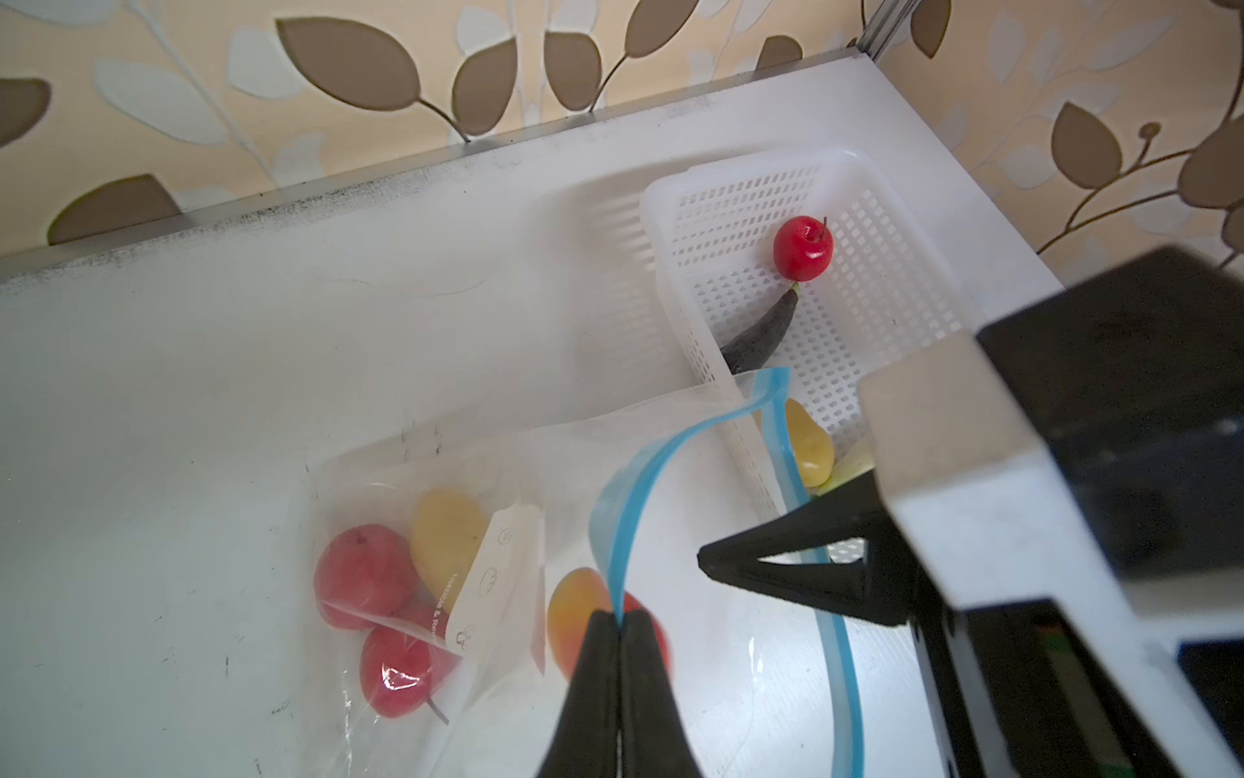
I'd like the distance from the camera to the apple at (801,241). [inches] About 17 inches.
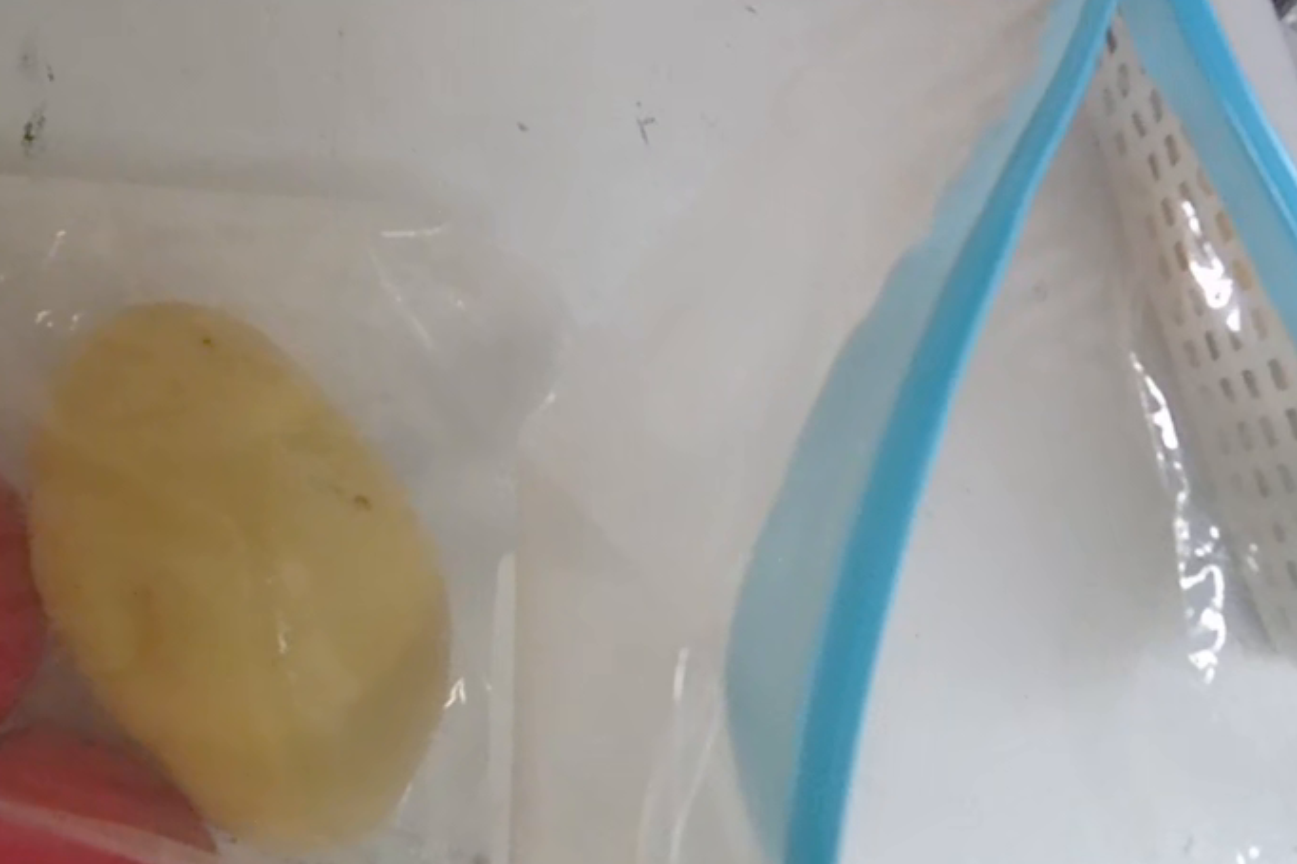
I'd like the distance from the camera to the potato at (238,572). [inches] About 8 inches.
